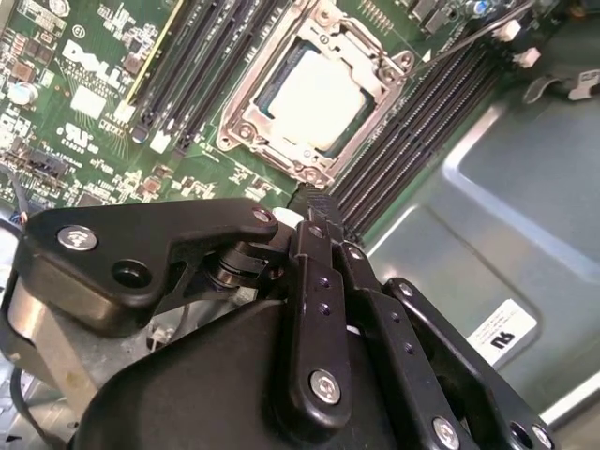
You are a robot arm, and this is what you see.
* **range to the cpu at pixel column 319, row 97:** 197 mm
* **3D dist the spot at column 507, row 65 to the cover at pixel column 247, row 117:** 149 mm
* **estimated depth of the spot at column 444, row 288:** 192 mm
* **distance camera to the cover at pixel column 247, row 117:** 197 mm
